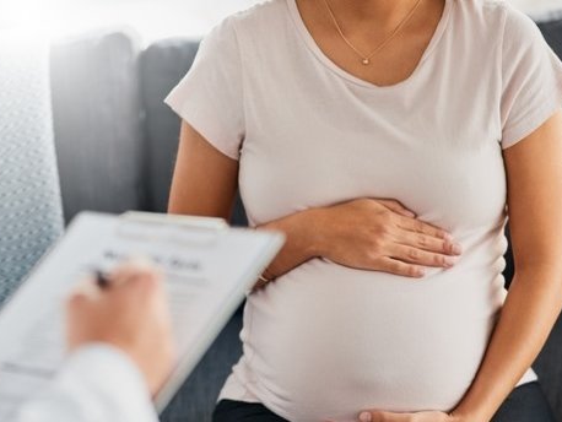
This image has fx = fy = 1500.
the clipboard clip near [172, 228] major axis length (meters): 0.1
